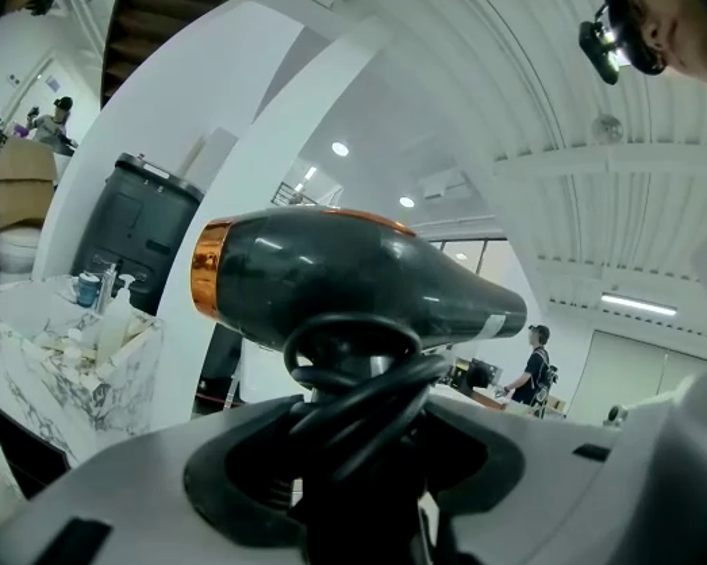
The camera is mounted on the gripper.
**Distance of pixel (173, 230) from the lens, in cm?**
around 76.1 cm

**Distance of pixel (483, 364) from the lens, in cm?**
around 371.0 cm

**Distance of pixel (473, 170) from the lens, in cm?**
around 173.9 cm

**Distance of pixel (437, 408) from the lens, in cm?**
around 8.0 cm

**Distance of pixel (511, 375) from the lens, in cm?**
around 362.1 cm

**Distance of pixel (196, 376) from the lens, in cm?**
around 63.5 cm

